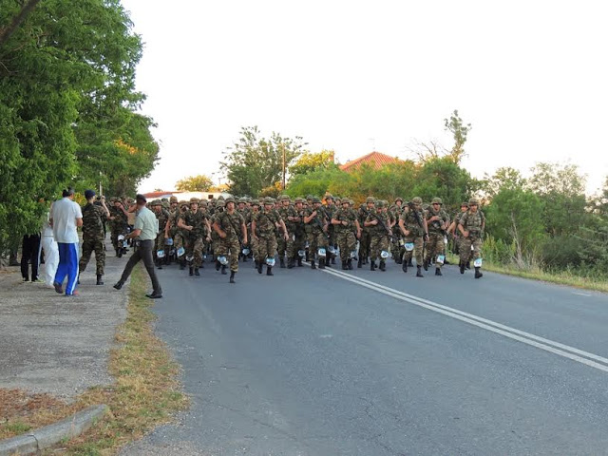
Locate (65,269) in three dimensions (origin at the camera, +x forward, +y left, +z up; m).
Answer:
(11.32, 3.99, -0.69)

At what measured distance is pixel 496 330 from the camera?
28.1 ft

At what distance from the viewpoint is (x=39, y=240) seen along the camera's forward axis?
1326 cm

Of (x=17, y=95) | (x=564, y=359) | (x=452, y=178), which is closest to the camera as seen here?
(x=564, y=359)

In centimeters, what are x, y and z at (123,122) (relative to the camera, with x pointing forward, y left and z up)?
(2420, 643, 379)

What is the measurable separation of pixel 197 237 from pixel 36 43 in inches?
362

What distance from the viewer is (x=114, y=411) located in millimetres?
5129

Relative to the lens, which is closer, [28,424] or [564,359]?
[28,424]

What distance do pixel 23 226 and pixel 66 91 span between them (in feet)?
8.14

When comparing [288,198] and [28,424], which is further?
[288,198]

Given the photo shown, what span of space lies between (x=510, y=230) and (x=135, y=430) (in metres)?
34.6

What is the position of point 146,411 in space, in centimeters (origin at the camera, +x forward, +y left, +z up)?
(517, 120, -140)

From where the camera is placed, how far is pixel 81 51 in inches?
376

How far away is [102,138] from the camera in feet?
79.1

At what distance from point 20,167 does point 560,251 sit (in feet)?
102

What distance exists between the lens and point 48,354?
22.5 ft

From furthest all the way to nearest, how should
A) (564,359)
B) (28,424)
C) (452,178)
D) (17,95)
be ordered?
(452,178) > (17,95) > (564,359) > (28,424)

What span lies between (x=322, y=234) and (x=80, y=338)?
10.7 m

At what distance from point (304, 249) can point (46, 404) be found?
552 inches

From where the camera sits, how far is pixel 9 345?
7273 mm

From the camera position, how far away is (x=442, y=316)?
9633 millimetres

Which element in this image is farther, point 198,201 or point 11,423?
point 198,201

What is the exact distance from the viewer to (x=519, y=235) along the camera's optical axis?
37.1 metres
